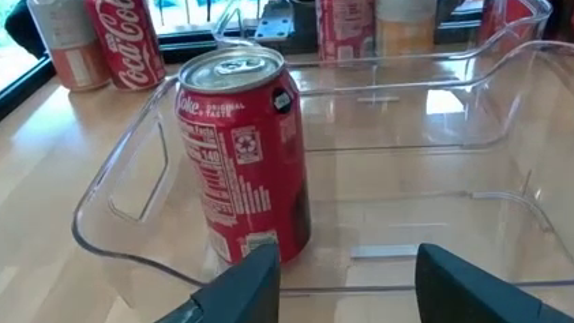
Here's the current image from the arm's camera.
(1) From the camera's point of view, which is nearer: the can near [247, 164] or the surface at [466, 222]?
Solution: the can near [247, 164]
(2) Which of the surface at [169, 36] or the surface at [96, 203] is the shorter distance from the camera?
Solution: the surface at [96, 203]
(3) is the surface at [402, 282] nearer to camera compared to the surface at [96, 101]
Yes or no?
Solution: yes
(4) Tell me the distance from the viewpoint to the surface at [417, 132].
Solution: 15.5 inches
(5) Let me know the depth of the surface at [202, 173].
Solution: 9.0 inches
(6) Now find how far the surface at [466, 222] is from the can near [247, 164].
Solution: 6.5 inches
(7) Next, the distance between the surface at [202, 173] and the surface at [96, 203].
Solution: 6.8 inches
